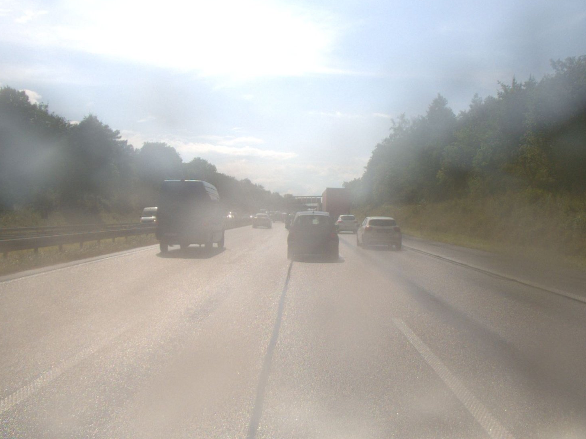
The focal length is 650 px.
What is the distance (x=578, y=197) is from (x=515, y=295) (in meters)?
22.5

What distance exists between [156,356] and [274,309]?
3.49 m

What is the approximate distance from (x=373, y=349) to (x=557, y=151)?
1258 inches

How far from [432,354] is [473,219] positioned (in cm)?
3956

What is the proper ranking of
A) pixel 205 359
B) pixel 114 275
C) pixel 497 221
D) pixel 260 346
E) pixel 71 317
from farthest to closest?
1. pixel 497 221
2. pixel 114 275
3. pixel 71 317
4. pixel 260 346
5. pixel 205 359

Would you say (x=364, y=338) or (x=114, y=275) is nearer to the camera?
(x=364, y=338)

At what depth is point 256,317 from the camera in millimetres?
9538

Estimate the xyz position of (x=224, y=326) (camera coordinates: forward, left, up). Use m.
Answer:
(8.74, 0.91, -1.36)

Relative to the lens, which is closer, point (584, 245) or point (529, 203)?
point (584, 245)

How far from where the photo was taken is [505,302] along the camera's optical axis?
1117 centimetres

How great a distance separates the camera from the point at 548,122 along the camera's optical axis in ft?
117

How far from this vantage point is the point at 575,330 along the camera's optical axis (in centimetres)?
838

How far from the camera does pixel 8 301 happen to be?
11068 millimetres

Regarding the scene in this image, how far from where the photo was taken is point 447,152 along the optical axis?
68880 mm

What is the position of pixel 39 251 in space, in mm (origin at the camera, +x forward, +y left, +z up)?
(20271, 7784, -922)

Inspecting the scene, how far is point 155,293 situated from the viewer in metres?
12.3

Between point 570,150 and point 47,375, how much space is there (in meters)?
36.0

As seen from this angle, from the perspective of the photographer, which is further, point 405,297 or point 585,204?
point 585,204

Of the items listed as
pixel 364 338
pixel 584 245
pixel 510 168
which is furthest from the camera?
pixel 510 168

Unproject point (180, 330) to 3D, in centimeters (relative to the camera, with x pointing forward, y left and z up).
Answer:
(835, 144, -135)

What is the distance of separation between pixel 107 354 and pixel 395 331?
3560 millimetres

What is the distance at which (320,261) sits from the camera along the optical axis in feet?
67.2

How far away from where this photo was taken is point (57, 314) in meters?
9.67
